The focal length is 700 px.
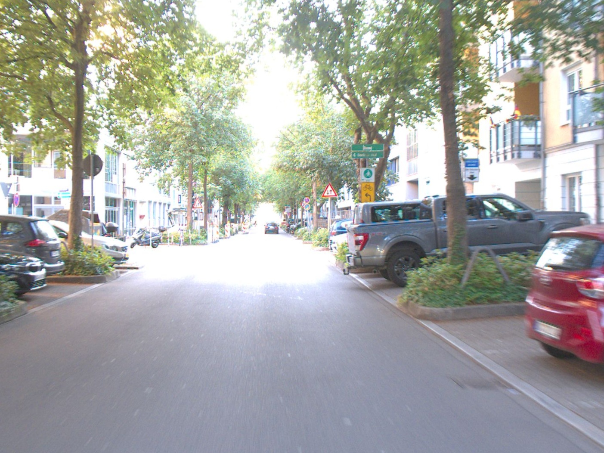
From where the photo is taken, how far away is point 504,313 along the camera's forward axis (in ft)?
35.6

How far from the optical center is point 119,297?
14.3 meters

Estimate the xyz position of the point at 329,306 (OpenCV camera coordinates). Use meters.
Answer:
(0.50, 1.38, 12.56)

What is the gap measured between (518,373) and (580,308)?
863 millimetres

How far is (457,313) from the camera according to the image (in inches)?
428

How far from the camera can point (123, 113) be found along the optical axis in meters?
23.5

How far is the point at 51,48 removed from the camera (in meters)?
15.7

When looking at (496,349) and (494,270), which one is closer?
(496,349)

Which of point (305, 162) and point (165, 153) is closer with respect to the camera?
point (305, 162)

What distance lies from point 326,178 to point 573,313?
28870mm

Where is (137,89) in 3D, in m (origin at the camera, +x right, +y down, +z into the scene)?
(-5.26, -4.20, 22.13)

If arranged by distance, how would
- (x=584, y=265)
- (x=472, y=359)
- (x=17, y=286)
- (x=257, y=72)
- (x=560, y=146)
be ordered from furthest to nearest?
1. (x=257, y=72)
2. (x=560, y=146)
3. (x=17, y=286)
4. (x=472, y=359)
5. (x=584, y=265)

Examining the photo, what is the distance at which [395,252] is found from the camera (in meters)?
16.5

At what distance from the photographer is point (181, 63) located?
2186 centimetres

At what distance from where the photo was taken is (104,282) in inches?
697

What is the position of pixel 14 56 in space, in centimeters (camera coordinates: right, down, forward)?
(-759, -428, 1809)

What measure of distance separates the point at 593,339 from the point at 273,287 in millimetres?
10182

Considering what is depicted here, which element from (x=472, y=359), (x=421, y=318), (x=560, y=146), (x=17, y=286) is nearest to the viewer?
(x=472, y=359)

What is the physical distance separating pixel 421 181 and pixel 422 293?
99.1 feet

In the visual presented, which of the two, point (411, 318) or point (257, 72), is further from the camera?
point (257, 72)

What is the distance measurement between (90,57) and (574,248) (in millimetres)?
17396

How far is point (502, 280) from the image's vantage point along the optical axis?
450 inches

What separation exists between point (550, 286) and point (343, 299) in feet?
22.1
